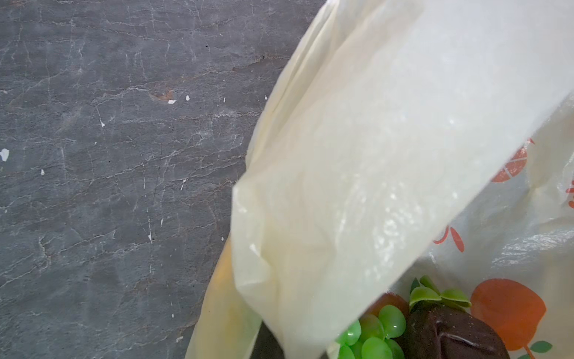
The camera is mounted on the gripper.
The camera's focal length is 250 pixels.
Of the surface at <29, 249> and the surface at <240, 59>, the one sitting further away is the surface at <240, 59>.
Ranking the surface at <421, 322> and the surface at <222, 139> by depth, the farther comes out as the surface at <222, 139>.
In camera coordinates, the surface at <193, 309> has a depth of 184 millimetres.
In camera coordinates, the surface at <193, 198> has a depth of 205 millimetres.
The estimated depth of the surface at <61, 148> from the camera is 204 millimetres.
